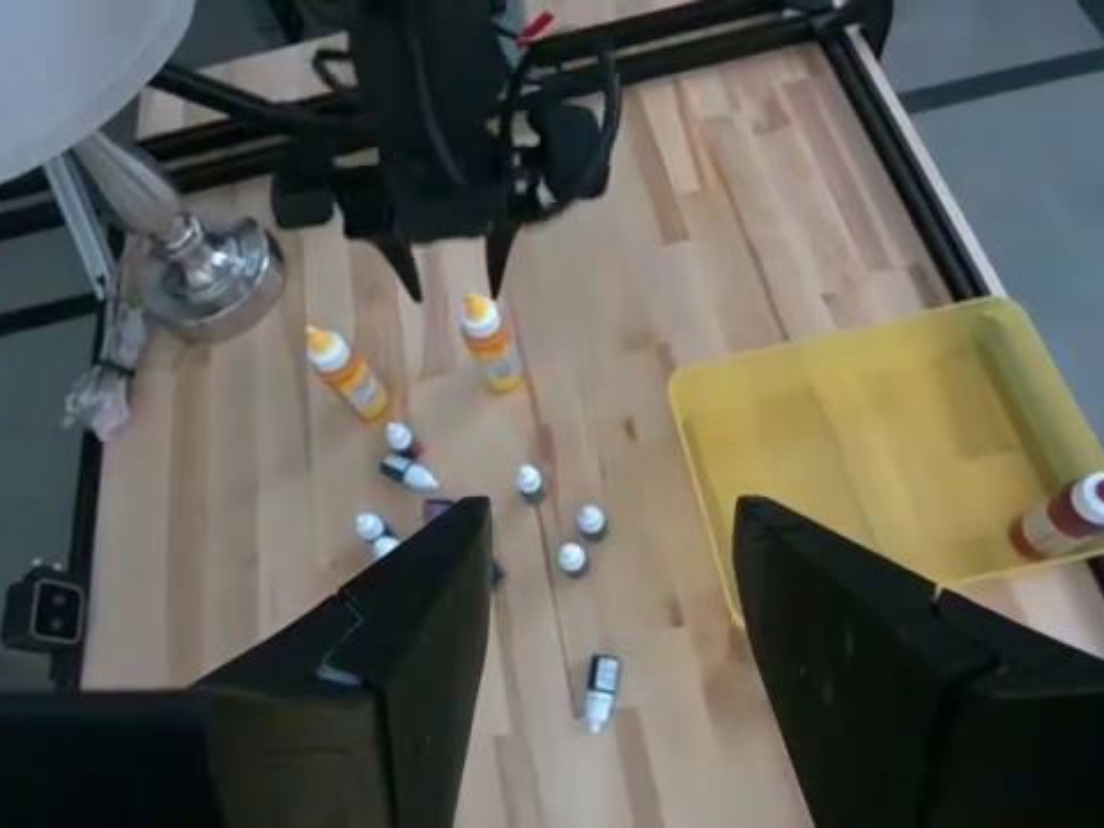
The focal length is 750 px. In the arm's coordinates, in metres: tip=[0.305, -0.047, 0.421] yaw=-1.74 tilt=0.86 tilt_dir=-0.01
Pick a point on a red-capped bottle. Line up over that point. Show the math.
Red-capped bottle: pixel (1095, 502)
Spot straight below the gripper: (688, 742)
Error right in the image ≈ 0.243 m
Error up in the image ≈ 0.117 m
Image right, in the arm's axes = (cos(yaw), sin(yaw)) = (cos(-1.74), sin(-1.74)) = (-0.168, -0.986)
Image up, in the arm's axes = (-sin(yaw), cos(yaw)) = (0.986, -0.168)
Move = error right × image right + error up × image up = 0.243 × (-0.168, -0.986) + 0.117 × (0.986, -0.168) = (0.075, -0.259) m
Target = tip + move = (0.305, -0.047) + (0.075, -0.259) = (0.380, -0.306) m
Length of the move = √(0.075² + (-0.259)²) = 0.270 m
Lined up before the move (within 0.02 m)? 0.270 ≥ 0.02, so no
